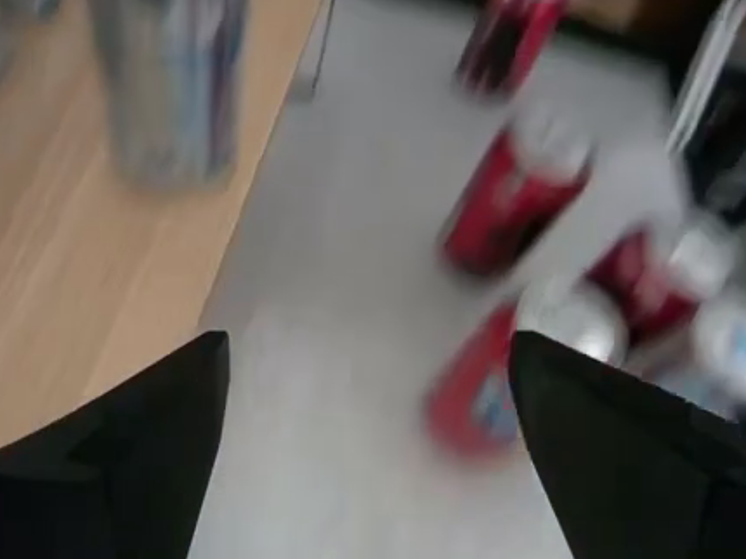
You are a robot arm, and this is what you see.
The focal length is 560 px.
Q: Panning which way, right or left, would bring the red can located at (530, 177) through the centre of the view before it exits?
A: right
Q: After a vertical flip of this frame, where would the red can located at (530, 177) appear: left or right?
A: right
